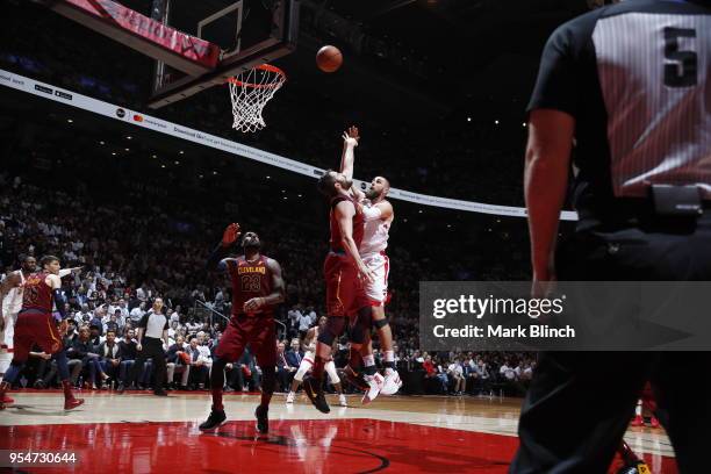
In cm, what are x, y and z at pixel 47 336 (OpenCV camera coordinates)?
(-388, 125, 786)

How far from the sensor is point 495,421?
29.9 ft

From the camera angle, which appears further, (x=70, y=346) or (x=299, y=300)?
(x=299, y=300)

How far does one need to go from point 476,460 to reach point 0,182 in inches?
659

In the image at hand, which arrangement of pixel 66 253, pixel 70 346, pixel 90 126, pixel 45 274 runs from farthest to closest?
pixel 90 126, pixel 66 253, pixel 70 346, pixel 45 274

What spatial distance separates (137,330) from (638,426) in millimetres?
9316

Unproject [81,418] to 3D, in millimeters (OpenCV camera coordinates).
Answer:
(-2829, 1880, 6461)

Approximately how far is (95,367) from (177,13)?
365 inches

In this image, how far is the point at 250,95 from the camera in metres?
12.5

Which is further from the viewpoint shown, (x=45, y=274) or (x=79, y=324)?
(x=79, y=324)

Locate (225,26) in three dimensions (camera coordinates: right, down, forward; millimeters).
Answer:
(-1670, -2718, 8055)

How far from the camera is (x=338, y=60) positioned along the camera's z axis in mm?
8016

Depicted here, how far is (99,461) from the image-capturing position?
3.91 m

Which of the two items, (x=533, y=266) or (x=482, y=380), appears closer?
(x=533, y=266)

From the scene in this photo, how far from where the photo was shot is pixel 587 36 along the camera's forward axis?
160 cm

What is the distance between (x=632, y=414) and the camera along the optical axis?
144cm

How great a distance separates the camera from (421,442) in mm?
5809

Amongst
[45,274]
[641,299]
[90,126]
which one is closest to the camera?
[641,299]

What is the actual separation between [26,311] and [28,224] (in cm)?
961

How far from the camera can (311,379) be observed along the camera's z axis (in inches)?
240

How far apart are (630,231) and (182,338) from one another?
1314 cm

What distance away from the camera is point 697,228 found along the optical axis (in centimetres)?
144

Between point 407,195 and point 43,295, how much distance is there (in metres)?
19.4
